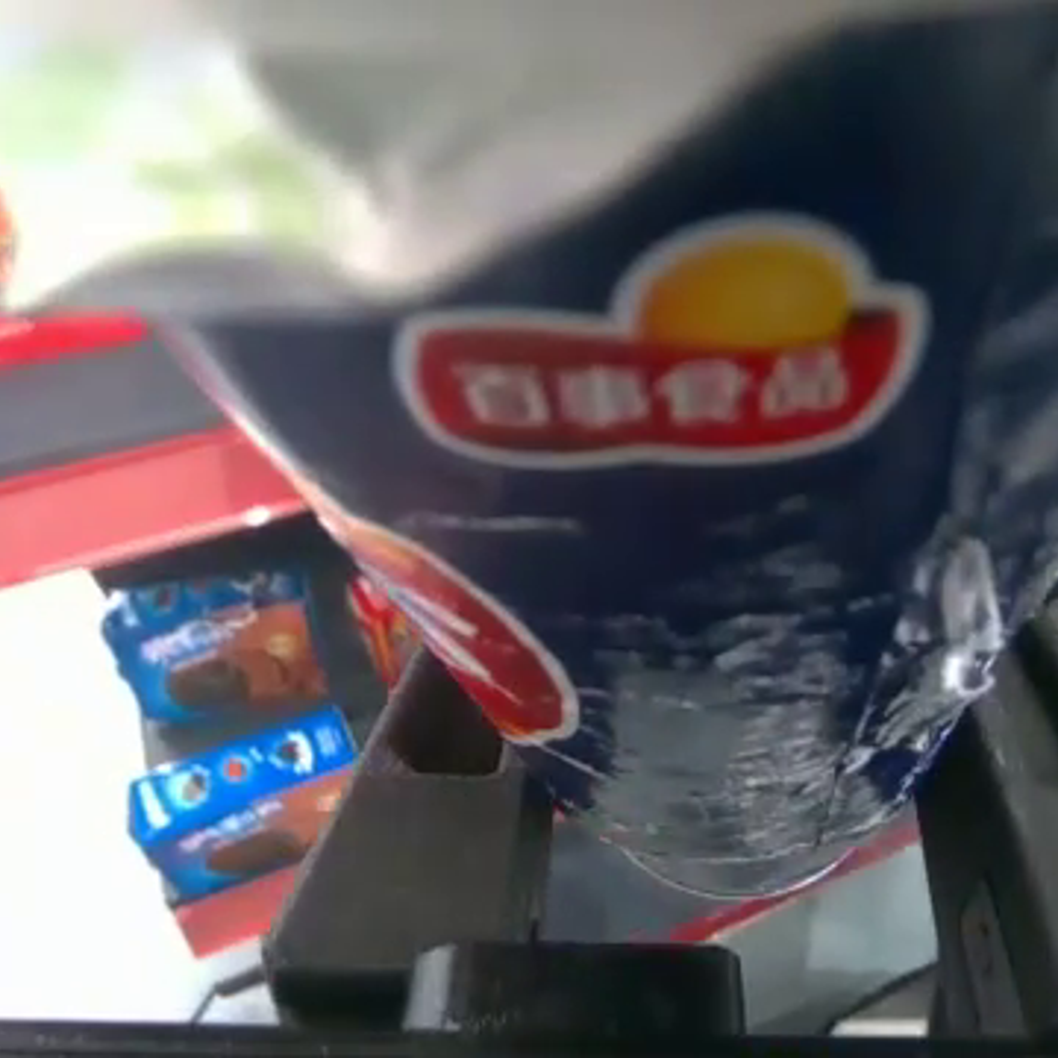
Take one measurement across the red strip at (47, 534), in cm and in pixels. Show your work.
Actual size ≈ 3.9 cm
Edges: (33, 473), (56, 570)
Size in pixels = √((56 − 33)² + (570 − 473)²) = 100 px
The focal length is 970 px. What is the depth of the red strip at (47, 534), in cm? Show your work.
Depth = focal length × actual size / size in pixels = 970 × 3.9 / 100 = 37.8 cm
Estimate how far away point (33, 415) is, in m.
0.37
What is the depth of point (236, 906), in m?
0.66
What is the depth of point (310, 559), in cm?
66.9
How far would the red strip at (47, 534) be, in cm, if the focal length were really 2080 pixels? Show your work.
Depth = focal length × actual size / size in pixels = 2080 × 3.9 / 100 = 81.1 cm
